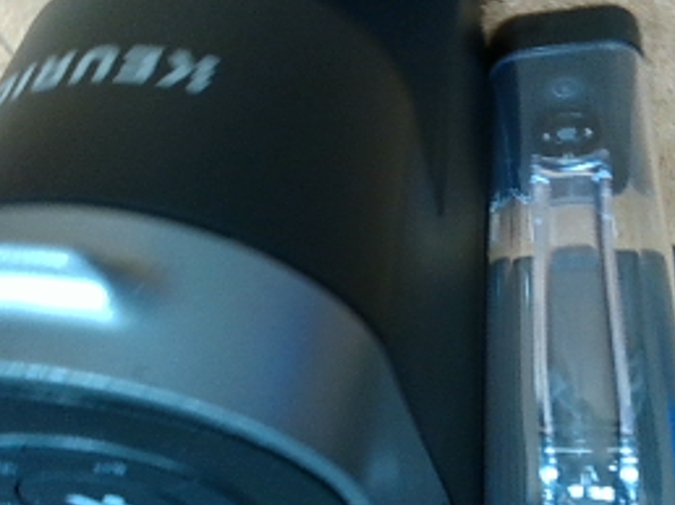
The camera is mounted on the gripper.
From the viewpoint of this photo, the surface at (58, 456) is 155 mm away.
Comparing the surface at (623, 255) and the surface at (393, 480), the more distant object is the surface at (623, 255).
The vector from the surface at (58, 456) to the surface at (35, 100) has a length of 74 mm.
